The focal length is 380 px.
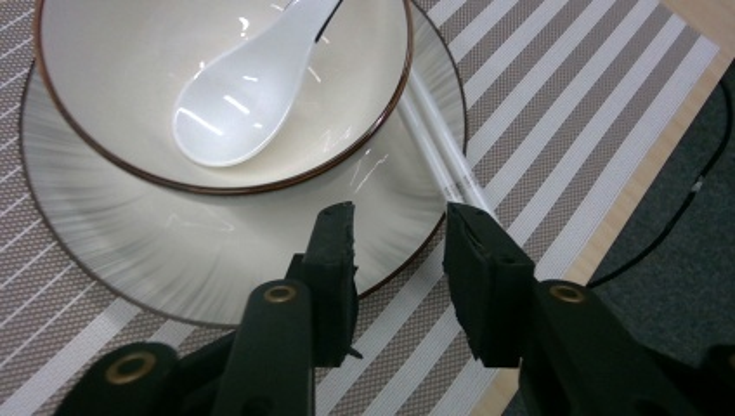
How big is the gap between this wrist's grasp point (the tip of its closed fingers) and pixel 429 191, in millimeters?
61

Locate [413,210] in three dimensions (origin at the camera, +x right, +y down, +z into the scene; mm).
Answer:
(21, 1, 168)

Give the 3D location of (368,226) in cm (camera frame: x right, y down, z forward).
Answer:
(0.1, 0.9, 17.2)

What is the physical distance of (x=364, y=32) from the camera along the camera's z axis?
0.148 meters

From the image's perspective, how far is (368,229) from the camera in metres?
0.171

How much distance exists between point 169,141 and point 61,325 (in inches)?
3.51

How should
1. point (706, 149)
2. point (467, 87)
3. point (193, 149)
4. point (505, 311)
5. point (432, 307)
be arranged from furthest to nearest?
point (706, 149) → point (467, 87) → point (432, 307) → point (193, 149) → point (505, 311)

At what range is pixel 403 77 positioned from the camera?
12.0cm

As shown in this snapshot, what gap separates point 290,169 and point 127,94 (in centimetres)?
6.7

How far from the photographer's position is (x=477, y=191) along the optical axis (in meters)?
0.155

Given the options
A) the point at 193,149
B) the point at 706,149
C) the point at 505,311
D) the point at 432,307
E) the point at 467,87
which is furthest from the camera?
the point at 706,149

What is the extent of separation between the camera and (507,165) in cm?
20.2

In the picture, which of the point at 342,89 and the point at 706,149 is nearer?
the point at 342,89

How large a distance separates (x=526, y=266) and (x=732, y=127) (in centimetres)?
136.1

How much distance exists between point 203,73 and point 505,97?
6.16 inches

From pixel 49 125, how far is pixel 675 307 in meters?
1.136

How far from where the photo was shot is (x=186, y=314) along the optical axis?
0.136m

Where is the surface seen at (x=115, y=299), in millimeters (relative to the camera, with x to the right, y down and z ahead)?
(-108, 39, 161)

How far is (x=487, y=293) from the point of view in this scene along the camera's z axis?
2.94 inches

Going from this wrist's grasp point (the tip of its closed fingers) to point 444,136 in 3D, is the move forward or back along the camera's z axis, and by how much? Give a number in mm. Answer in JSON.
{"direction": "forward", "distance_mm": 45}

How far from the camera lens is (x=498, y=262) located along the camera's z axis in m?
0.073

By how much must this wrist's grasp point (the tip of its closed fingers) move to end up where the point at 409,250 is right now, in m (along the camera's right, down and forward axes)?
(0.009, 0.011, 0.041)

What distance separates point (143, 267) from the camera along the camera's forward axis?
0.147 metres

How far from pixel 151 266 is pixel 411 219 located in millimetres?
108

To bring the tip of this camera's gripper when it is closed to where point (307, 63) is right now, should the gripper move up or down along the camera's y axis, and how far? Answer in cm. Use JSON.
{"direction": "up", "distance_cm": 6.2}

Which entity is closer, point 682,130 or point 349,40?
point 349,40
